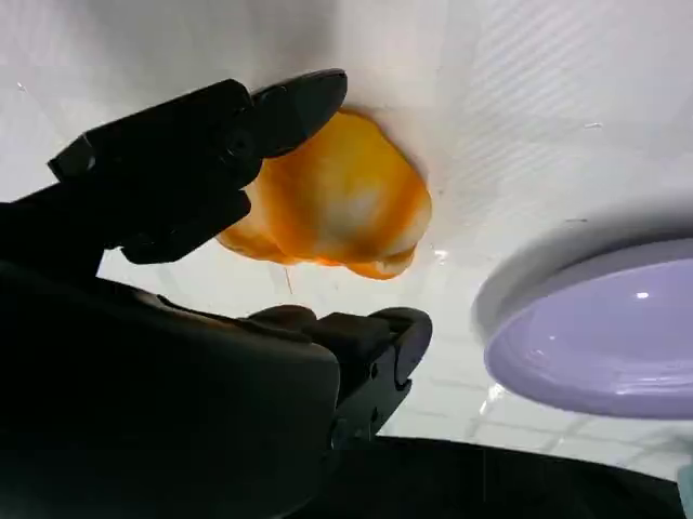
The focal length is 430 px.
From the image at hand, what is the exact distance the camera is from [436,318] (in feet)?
0.921

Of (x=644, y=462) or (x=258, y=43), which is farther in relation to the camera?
(x=644, y=462)

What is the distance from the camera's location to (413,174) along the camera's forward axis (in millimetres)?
180

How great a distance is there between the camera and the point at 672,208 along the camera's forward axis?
0.184 m

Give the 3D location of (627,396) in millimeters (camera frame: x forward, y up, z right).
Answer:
(299, -95, 200)

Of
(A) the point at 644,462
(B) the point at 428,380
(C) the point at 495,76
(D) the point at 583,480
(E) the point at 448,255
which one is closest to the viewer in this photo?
(C) the point at 495,76

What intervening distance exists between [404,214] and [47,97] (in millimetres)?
177

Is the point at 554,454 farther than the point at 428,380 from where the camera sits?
Yes

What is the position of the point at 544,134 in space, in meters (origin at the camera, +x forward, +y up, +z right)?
(0.168, 0.052, 0.079)

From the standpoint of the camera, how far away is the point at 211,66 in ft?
0.559

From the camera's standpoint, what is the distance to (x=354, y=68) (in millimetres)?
160

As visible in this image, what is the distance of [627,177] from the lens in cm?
17.6

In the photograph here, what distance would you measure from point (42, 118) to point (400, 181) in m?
0.180

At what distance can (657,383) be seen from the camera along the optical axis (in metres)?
0.291

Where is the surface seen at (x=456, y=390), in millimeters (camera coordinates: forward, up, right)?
(366, -110, 95)

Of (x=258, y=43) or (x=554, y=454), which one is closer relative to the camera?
(x=258, y=43)

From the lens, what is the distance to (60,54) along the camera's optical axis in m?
0.180

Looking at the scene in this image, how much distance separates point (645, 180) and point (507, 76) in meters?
0.078

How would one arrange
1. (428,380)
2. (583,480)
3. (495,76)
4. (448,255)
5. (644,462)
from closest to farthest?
(495,76) → (448,255) → (428,380) → (644,462) → (583,480)

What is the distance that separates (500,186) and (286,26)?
4.37 inches

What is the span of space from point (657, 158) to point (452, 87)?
0.089m

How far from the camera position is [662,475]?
1.534 feet

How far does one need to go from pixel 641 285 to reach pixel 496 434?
26.7 cm
